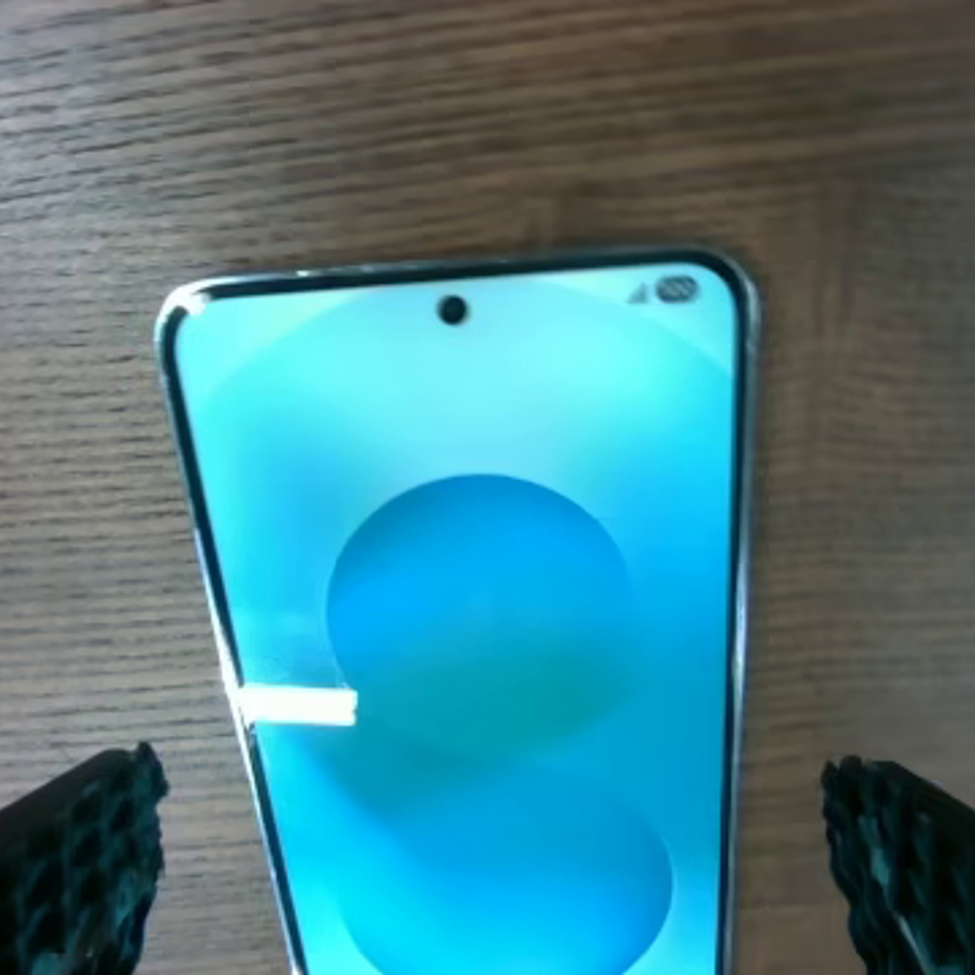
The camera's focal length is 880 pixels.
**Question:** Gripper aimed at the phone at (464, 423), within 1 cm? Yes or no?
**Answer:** no

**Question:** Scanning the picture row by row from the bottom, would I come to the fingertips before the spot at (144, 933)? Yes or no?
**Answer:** no

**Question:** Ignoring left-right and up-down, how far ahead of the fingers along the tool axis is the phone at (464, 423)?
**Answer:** 0.033 m

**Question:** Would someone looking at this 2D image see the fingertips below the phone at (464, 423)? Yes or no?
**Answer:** yes

